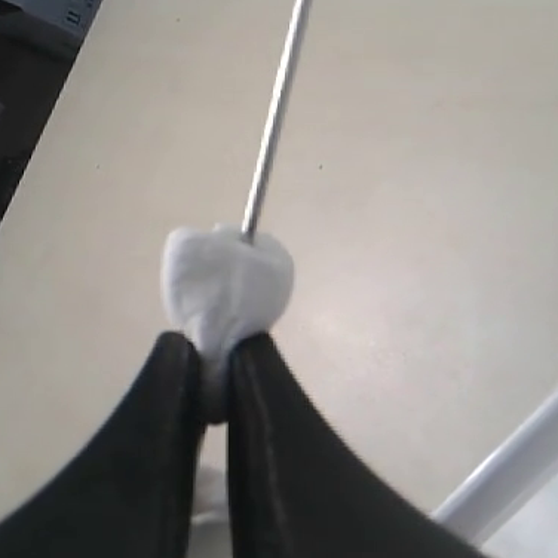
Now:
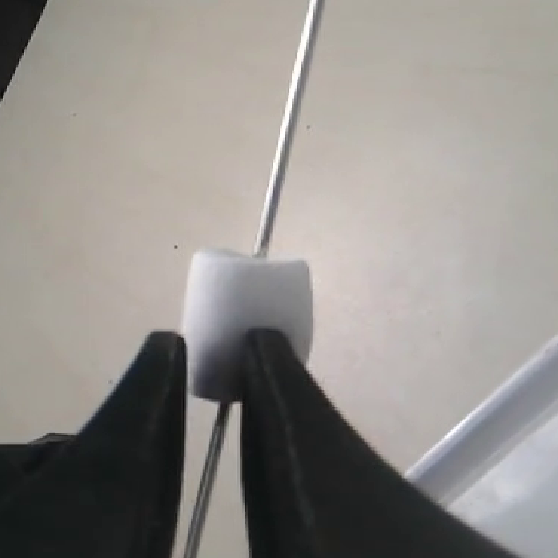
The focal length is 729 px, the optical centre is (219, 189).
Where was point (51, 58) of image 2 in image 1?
[77, 114]
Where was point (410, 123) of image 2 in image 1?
[421, 159]
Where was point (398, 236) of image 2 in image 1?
[412, 273]
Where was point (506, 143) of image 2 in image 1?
[518, 174]
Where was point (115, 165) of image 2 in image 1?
[136, 214]
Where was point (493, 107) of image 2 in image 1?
[503, 139]
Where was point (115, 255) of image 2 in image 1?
[135, 304]
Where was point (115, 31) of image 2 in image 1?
[137, 85]
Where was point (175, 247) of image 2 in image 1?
hidden
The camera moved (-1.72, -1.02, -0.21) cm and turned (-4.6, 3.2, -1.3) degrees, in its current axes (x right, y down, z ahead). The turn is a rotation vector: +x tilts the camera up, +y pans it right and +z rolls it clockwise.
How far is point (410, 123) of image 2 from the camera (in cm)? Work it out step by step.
Match in image 1: (421, 159)
Lens distortion: small
Without the rotation = (421, 159) rotated by (4.6, -3.2, 1.3) degrees = (380, 105)
Disparity in x = 380 - 410 = -30 px
Pixels from centre = 380 - 219 = 161 px
Depth = (focal length * move right - pixels from centre * move ahead) / disparity = (729 * (-1.72) - 161 * (-0.21)) / (-30) = (-1253.88 - (-33.81)) / (-30) = -1220.07 / (-30) = 40.7 cm
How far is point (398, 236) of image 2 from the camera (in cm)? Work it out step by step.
Match in image 1: (412, 273)
Lens distortion: small
Without the rotation = (412, 273) rotated by (4.6, -3.2, 1.3) degrees = (367, 217)
Disparity in x = 367 - 398 = -31 px
Pixels from centre = 367 - 219 = 148 px
Depth = (focal length * move right - pixels from centre * move ahead) / disparity = (729 * (-1.72) - 148 * (-0.21)) / (-31) = (-1253.88 - (-31.08)) / (-31) = -1222.8 / (-31) = 39.4 cm
